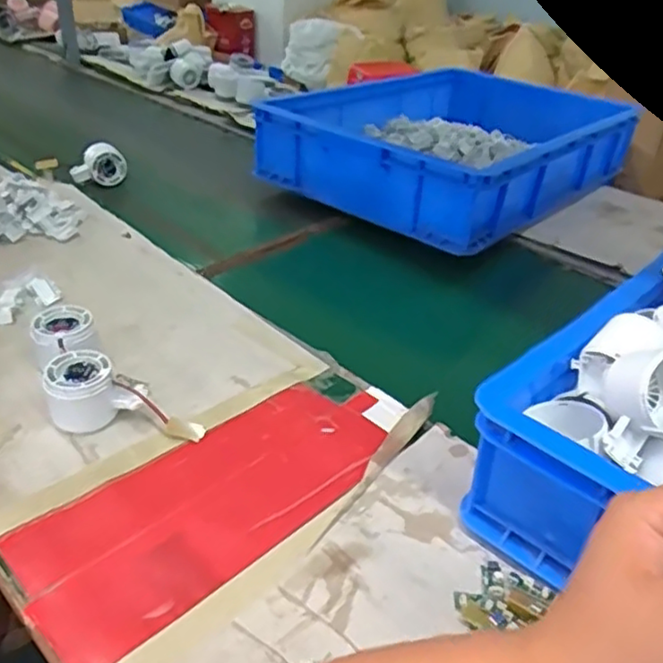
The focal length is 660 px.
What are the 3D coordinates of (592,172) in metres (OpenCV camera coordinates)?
(0.447, -0.272, 1.123)

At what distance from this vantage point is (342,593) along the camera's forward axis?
17.74 inches

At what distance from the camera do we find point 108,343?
691 mm

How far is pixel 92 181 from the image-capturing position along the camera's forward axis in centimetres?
104.4

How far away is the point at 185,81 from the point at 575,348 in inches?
50.54

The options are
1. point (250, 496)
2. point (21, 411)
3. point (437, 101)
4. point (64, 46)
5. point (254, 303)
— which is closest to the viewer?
point (250, 496)

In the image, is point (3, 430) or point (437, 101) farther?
point (437, 101)

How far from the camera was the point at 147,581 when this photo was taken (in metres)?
0.453

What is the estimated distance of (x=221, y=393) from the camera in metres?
0.629

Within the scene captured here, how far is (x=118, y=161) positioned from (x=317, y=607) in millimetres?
833

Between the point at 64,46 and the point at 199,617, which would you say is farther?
the point at 64,46

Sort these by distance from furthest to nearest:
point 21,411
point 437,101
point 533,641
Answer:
point 437,101, point 21,411, point 533,641

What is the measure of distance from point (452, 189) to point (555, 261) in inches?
8.04

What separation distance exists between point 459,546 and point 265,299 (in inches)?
19.51

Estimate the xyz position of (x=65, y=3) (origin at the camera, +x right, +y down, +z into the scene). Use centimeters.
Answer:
(-63.0, -77.9, 155.8)

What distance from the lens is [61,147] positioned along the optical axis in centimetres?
131.1

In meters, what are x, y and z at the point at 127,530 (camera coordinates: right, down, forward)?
(-0.151, 0.148, 0.487)

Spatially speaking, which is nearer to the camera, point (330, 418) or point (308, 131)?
point (330, 418)

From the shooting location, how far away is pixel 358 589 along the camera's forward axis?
0.454m

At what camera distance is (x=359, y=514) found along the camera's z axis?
20.07 inches

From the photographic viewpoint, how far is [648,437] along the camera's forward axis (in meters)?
0.434

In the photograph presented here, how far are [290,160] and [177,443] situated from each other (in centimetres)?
54.8

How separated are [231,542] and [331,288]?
1.649 feet
